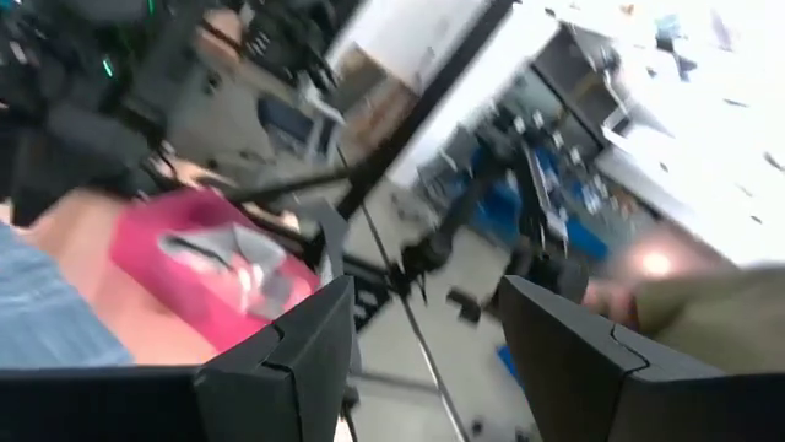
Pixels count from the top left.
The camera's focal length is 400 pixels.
[request] How far left or right of the fingertips is the cloth @ (55, 337)?
[reply] left by 0.304 m
[request] What vertical jog, in the gripper's frame, puts the fingertips in line with the cloth @ (55, 337)?
[reply] down by 0.152 m
